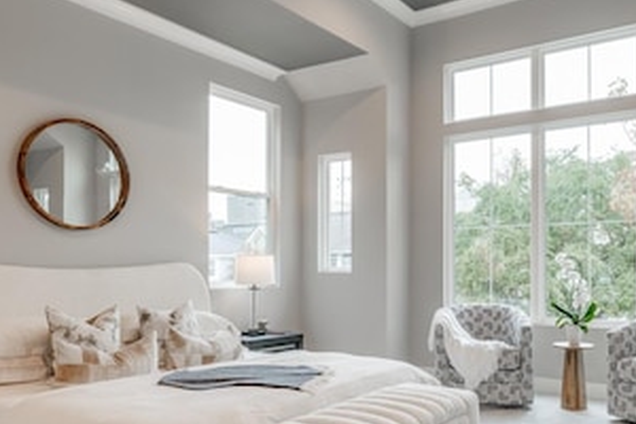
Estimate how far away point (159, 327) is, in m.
3.82
